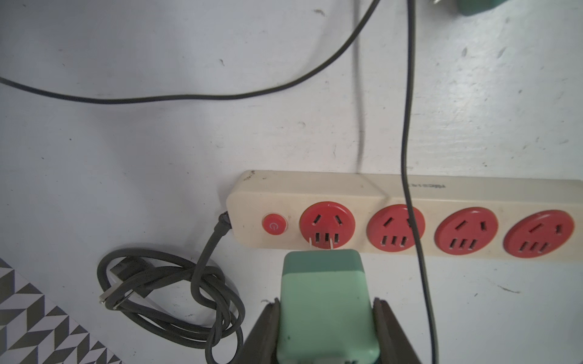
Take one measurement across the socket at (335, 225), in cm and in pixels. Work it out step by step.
Real size ~ 3.6 cm
Edges: (299, 225), (355, 225)
Size in the image = 355 - 299 = 56 px
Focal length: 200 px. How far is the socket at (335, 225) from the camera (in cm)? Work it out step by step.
Depth = focal length * real size / size in the image = 200 * 3.6 / 56 = 12.9 cm
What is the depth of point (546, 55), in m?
0.11
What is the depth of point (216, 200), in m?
0.17
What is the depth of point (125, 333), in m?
0.33
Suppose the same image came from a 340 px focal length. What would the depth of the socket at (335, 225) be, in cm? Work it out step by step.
Depth = focal length * real size / size in the image = 340 * 3.6 / 56 = 21.9 cm
